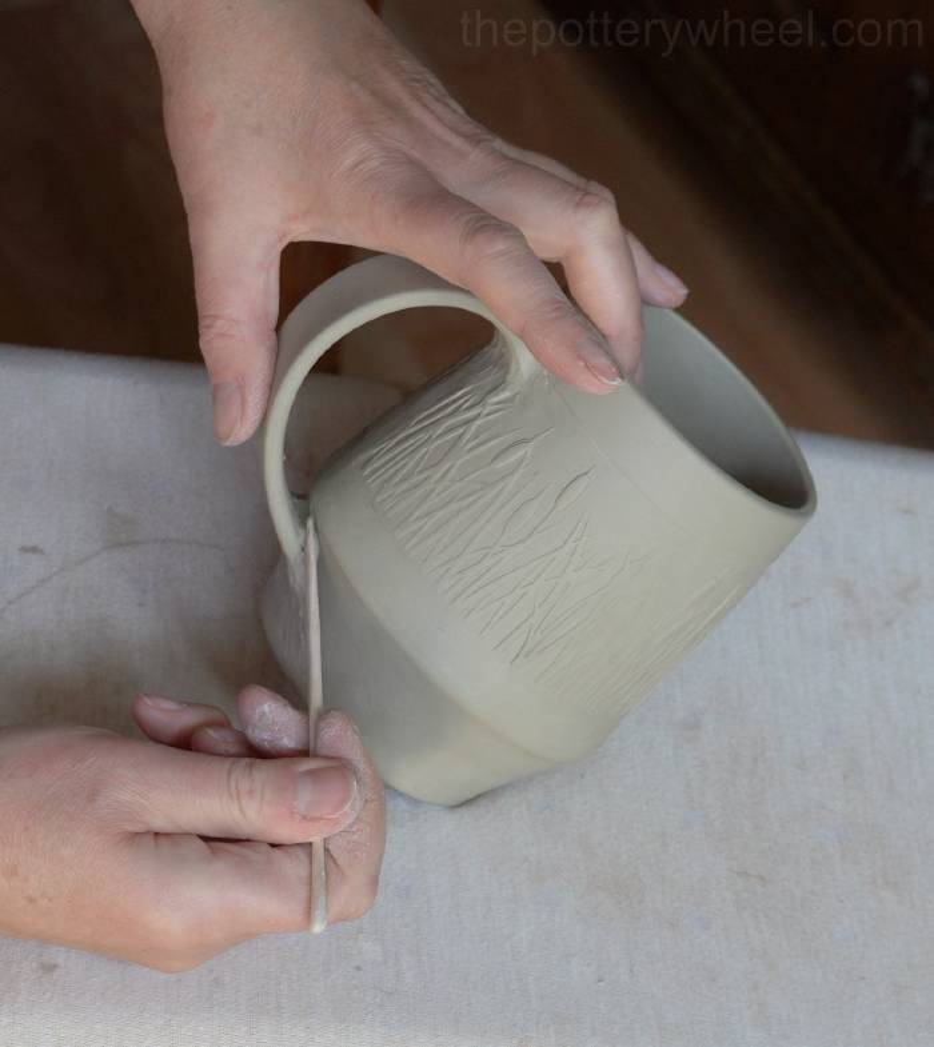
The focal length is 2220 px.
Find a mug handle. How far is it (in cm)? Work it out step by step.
Pixel: (330, 327)
Opposite edges: (263, 474), (420, 268)
Apparent size = sqrt((420 - 263)**2 + (474 - 268)**2) = 259 px
Real size ~ 6.7 cm
Distance = focal length * real size / apparent size = 2220 * 6.7 / 259 = 57.4 cm
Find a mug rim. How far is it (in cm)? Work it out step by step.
Pixel: (763, 418)
Opposite edges: (649, 306), (809, 516)
Apparent size = sqrt((809 - 649)**2 + (516 - 306)**2) = 264 px
Real size ~ 7.1 cm
Distance = focal length * real size / apparent size = 2220 * 7.1 / 264 = 59.7 cm
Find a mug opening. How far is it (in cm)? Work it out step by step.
Pixel: (721, 414)
Opposite edges: (646, 312), (809, 510)
Apparent size = sqrt((809 - 646)**2 + (510 - 312)**2) = 256 px
Real size ~ 7.0 cm
Distance = focal length * real size / apparent size = 2220 * 7.0 / 256 = 60.7 cm
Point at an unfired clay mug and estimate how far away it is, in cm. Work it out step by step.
Pixel: (519, 540)
Opposite edges: (271, 636), (787, 436)
Apparent size = sqrt((787 - 271)**2 + (636 - 436)**2) = 553 px
Real size ~ 14.4 cm
Distance = focal length * real size / apparent size = 2220 * 14.4 / 553 = 57.8 cm
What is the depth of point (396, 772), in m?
0.622
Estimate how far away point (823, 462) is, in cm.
73.7
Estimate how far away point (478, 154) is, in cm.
62.7
